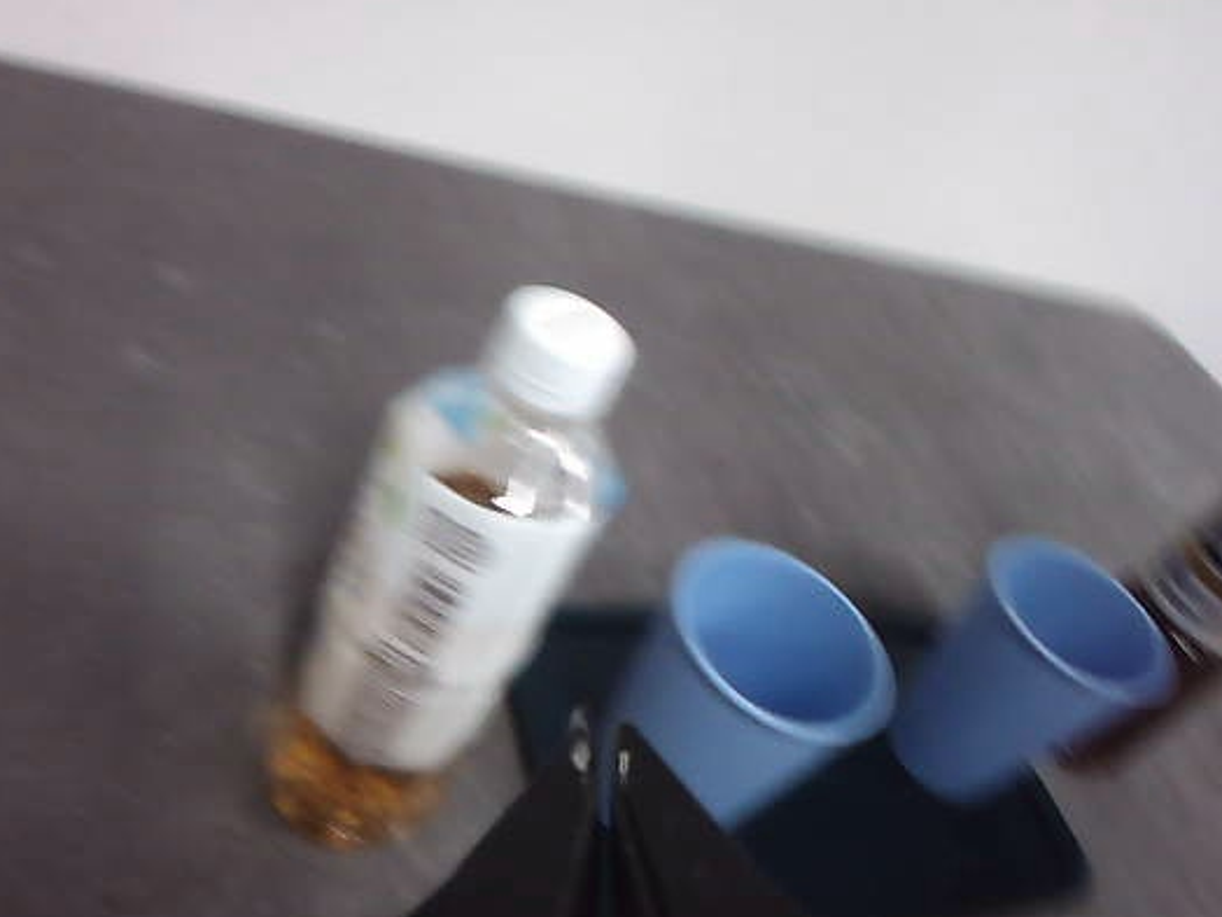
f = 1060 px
open gripper how much for the bottle located at (490,479)?
Answer: about 2.4 inches
